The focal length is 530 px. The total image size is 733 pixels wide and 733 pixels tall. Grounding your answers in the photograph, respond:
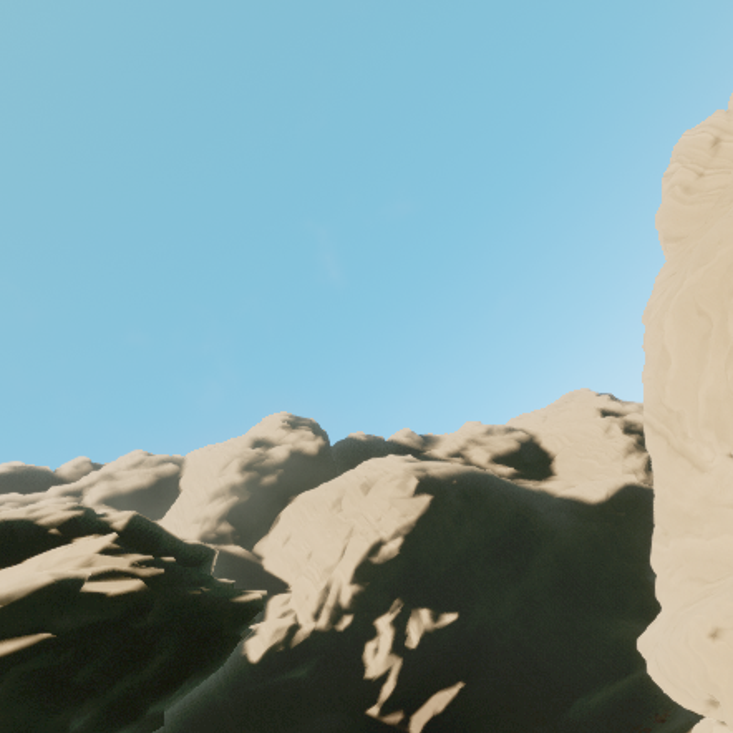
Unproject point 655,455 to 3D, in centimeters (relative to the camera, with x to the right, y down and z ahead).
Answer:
(1843, 589, 3481)

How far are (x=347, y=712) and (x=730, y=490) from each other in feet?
121

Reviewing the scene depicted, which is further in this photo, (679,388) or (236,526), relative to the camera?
(236,526)

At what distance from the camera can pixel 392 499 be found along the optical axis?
6166 centimetres

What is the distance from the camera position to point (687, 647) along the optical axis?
28.7 meters

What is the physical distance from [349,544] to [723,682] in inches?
1461

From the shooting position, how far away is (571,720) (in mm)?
50277

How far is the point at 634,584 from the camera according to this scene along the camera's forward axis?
64.6 meters

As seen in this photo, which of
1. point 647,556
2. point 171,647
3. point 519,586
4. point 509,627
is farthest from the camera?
point 647,556

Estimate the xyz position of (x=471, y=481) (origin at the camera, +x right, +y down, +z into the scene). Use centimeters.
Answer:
(1341, 1522, 6845)

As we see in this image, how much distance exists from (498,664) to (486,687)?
2.48 meters

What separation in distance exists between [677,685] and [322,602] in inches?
1291

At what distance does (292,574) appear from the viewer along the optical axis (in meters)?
59.8

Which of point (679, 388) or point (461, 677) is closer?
point (679, 388)

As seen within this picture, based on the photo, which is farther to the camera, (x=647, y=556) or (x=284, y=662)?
(x=647, y=556)

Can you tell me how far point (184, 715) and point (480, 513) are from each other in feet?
129

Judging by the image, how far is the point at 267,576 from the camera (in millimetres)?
61346

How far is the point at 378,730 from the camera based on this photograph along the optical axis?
43.7 meters

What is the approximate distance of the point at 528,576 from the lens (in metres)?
61.6

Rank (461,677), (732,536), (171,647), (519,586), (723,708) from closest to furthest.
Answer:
(171,647)
(723,708)
(732,536)
(461,677)
(519,586)

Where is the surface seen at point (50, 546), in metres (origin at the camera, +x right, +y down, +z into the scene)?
(-8.90, 5.10, 14.05)

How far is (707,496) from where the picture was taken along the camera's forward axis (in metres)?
32.0

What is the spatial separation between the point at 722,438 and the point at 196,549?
27.9 metres
